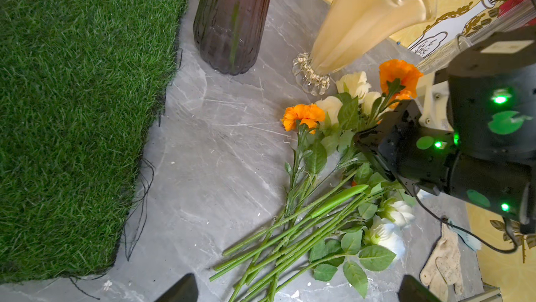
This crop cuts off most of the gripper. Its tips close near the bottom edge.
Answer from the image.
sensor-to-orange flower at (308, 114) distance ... 35.6 centimeters.
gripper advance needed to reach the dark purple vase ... 26.2 centimeters.
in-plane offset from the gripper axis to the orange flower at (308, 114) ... Right: 2.4 centimeters and up: 0.5 centimeters.
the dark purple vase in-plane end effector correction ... Left: 8.4 centimeters and up: 13.2 centimeters.
